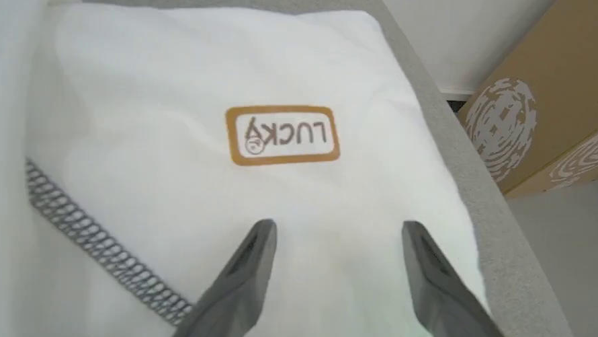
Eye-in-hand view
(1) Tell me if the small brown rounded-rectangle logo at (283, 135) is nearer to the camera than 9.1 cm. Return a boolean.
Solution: False
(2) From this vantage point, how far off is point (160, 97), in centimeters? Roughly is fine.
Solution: 12 cm.
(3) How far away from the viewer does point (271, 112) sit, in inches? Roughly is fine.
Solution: 5 in.
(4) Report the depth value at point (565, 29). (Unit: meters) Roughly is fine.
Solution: 0.58 m.
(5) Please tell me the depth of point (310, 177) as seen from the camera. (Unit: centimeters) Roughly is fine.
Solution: 13 cm.
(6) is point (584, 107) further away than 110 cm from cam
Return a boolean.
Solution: False
